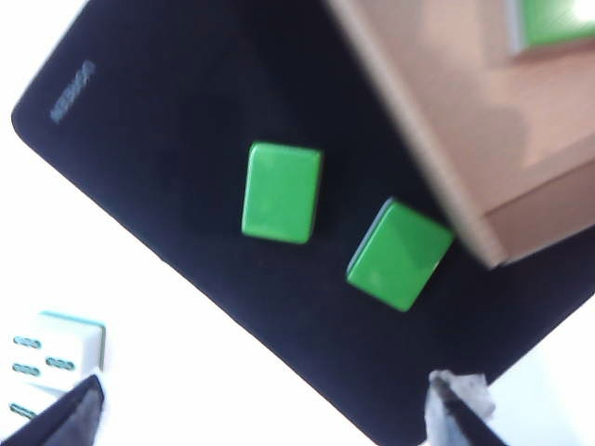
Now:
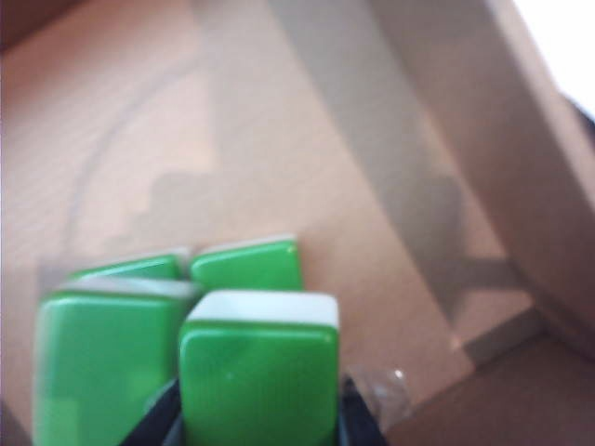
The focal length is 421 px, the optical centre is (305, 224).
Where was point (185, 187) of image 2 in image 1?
out of view
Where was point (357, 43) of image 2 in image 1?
out of view
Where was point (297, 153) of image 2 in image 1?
out of view
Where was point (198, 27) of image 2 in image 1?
out of view
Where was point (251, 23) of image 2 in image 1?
out of view
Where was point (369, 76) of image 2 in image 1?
out of view
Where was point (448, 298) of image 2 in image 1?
out of view
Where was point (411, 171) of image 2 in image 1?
out of view
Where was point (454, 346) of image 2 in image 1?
out of view
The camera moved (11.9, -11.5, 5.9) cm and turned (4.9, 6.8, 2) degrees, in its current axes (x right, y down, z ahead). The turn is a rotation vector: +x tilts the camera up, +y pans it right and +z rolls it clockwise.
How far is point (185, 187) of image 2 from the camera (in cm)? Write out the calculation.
In image 1: out of view, so can't triangulate
Depth ≈ 14.3 cm
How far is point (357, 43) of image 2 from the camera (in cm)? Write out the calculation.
In image 1: out of view, so can't triangulate
Depth ≈ 14.1 cm
